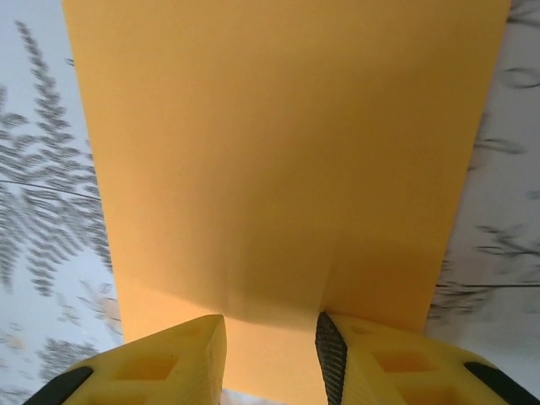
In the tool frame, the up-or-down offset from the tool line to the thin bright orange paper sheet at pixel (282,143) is five centimetres up.
